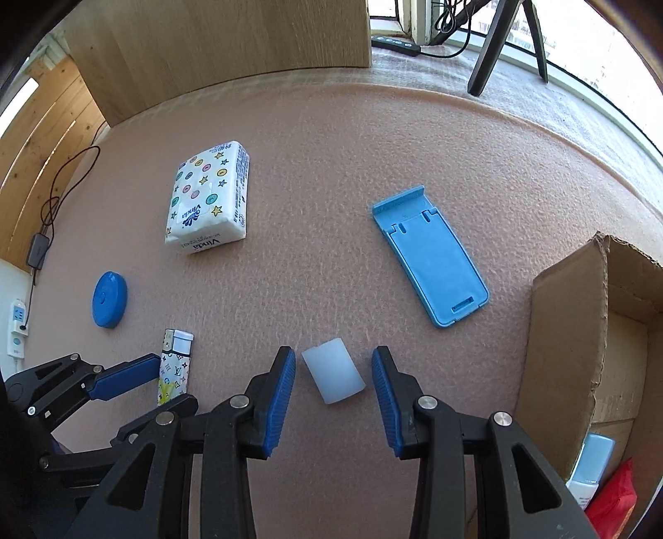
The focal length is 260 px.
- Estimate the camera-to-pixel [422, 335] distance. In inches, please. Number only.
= 4.9
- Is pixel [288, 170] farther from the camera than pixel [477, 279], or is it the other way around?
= pixel [288, 170]
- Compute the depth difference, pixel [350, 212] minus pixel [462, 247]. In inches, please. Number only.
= 0.8
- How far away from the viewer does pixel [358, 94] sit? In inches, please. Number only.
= 7.1
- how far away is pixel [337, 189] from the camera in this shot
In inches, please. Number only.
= 6.1
